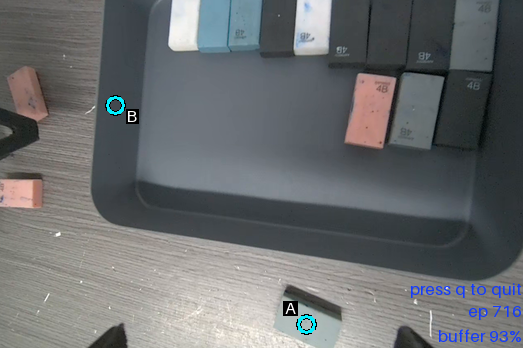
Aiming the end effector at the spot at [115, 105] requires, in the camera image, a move up.
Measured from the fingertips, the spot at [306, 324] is 117 mm away.
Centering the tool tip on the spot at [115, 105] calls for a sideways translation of 117 mm left.
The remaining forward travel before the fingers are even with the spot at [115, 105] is 150 mm.
